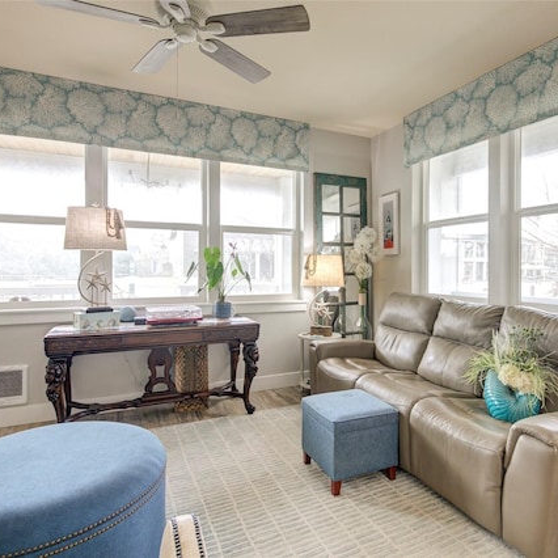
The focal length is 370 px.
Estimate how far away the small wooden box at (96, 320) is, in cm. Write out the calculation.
Edge pixels: (73, 321), (119, 320)
Physical size ≈ 35.7 cm
Apparent size = √((119 − 73)² + (321 − 320)²) = 46 px
Distance = focal length × physical size ÷ apparent size = 370 × 35.7 ÷ 46 = 287.2 cm
